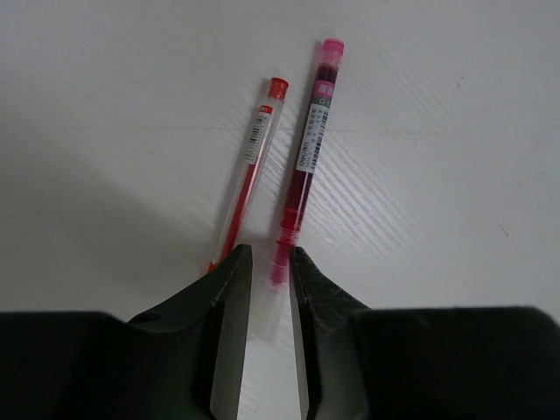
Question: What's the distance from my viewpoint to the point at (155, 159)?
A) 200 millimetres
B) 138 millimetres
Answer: B)

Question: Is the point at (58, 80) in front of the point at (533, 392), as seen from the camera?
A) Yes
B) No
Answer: B)

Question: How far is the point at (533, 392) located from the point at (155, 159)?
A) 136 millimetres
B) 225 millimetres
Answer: A)

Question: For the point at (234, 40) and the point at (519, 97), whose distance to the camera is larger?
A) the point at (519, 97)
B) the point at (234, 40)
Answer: A)

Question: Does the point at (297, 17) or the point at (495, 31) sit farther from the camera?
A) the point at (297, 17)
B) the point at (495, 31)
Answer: B)

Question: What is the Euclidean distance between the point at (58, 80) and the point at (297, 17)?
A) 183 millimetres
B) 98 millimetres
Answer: B)

